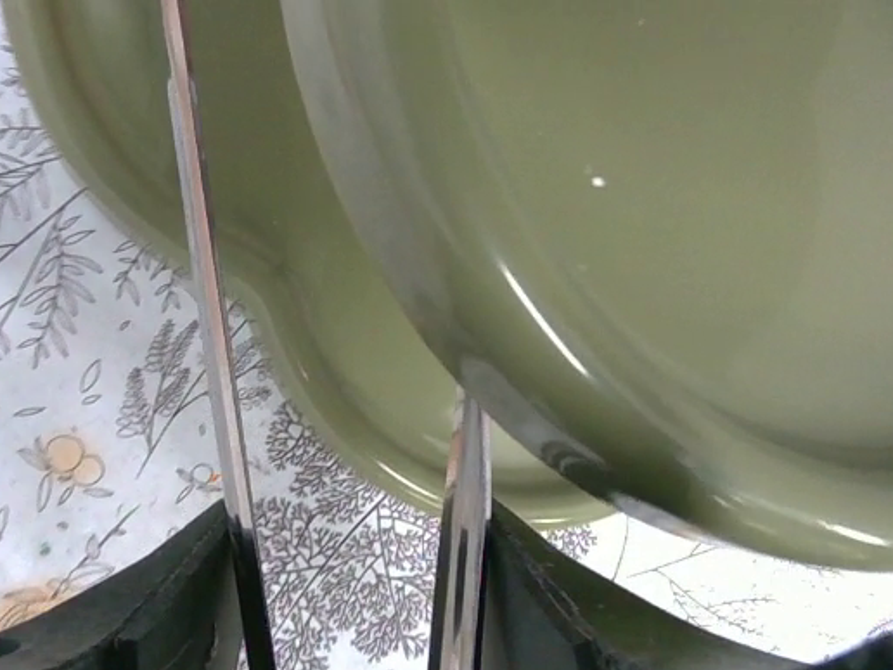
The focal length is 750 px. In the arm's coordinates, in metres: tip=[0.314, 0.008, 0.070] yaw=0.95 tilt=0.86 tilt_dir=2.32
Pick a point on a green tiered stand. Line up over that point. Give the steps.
Green tiered stand: pixel (746, 257)
Going straight down, the gripper lands at: (310, 475)
Gap right in the image ~ 0.023 m
Gap up in the image ~ 0.038 m
Image right, in the arm's axes = (cos(yaw), sin(yaw)) = (cos(0.95), sin(0.95)) = (0.582, 0.813)
Image up, in the arm's axes = (-sin(yaw), cos(yaw)) = (-0.813, 0.582)
Move = gap right * image right + gap up * image up = 0.023 * (0.582, 0.813) + 0.038 * (-0.813, 0.582) = (-0.018, 0.041) m
Goal = tip + move = (0.314, 0.008) + (-0.018, 0.041) = (0.296, 0.049) m
Distance to move = sqrt((-0.018)**2 + 0.041**2) = 0.045 m
Already lined up (within 0.02 m)? 0.045 >= 0.02, so no
